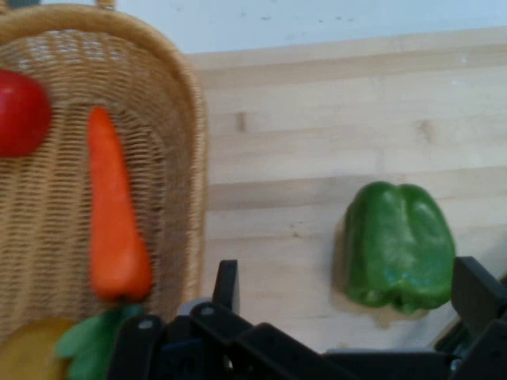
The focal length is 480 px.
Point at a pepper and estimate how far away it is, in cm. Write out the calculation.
Position in the image: (398, 245)
Endpoints: (392, 306), (405, 184)
Span in pixels = sqrt((405 - 392)^2 + (306 - 184)^2) = 123 px
True span ≈ 8.3 cm
Depth = focal length * true span / span in pixels = 480 * 8.3 / 123 = 32.4 cm
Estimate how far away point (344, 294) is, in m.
0.35
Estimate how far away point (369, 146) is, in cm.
40.2
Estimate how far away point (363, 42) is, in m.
0.45
